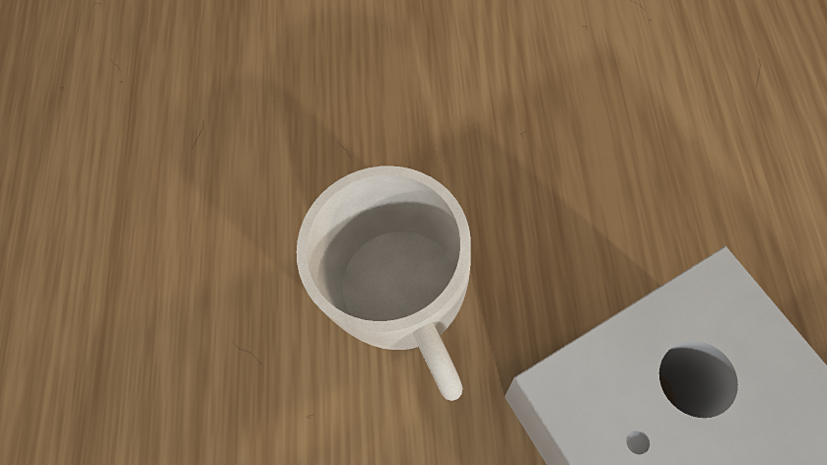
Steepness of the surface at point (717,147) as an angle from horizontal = 0 degrees
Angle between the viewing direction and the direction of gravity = 21 degrees
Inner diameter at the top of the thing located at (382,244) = 6.7 centimeters
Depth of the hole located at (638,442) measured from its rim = 0.3 centimeters
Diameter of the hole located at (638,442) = 0.8 centimeters
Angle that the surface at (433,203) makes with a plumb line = 1 degree
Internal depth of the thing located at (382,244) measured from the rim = 6.3 centimeters
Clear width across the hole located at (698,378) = 2.8 centimeters
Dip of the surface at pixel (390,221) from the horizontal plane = 84 degrees
